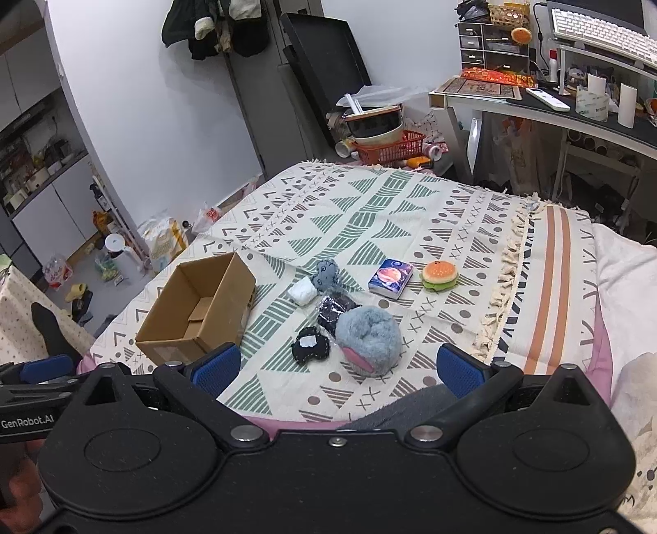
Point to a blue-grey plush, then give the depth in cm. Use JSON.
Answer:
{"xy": [327, 271], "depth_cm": 49.9}

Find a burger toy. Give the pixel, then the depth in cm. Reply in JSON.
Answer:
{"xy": [439, 274], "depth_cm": 45.9}

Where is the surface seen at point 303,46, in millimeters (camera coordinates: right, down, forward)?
(-109, -710, 780)

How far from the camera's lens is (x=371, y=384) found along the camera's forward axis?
1.251 feet

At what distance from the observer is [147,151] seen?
1.26 metres

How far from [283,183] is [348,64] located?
0.56 metres

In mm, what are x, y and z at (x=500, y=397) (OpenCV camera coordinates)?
(44, 34, 69)

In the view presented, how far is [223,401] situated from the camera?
0.39 meters

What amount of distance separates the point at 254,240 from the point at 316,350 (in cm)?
37.1

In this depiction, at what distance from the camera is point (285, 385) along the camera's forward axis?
403mm

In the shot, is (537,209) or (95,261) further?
(95,261)

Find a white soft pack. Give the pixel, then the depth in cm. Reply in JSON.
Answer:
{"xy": [303, 291], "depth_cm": 49.8}

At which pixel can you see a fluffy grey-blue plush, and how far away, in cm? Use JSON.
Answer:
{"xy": [370, 333], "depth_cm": 38.6}

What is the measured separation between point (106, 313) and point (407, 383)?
66.61 inches

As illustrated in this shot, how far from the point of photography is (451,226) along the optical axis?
0.55 meters

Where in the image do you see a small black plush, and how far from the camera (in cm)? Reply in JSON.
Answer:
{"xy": [310, 345], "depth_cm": 42.5}

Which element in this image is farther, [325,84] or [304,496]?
[325,84]

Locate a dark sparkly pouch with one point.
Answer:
[335, 308]

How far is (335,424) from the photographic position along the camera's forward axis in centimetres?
34.3

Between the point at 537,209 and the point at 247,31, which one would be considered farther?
the point at 247,31

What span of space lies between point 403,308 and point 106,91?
1578 mm

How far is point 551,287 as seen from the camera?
406 millimetres

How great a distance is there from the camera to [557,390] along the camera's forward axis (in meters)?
0.07
